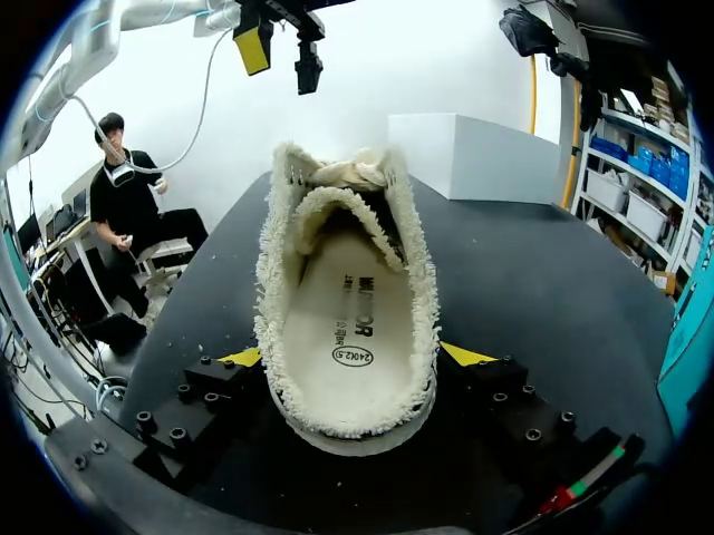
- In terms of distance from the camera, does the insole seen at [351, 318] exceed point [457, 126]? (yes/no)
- no
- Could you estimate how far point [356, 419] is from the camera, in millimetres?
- Roughly 62 mm from the viewpoint.
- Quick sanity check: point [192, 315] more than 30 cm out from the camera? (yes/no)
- no
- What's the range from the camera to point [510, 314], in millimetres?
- About 145 mm from the camera.
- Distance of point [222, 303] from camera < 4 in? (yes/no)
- no
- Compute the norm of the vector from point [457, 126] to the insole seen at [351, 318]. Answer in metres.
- It's about 0.324 m.
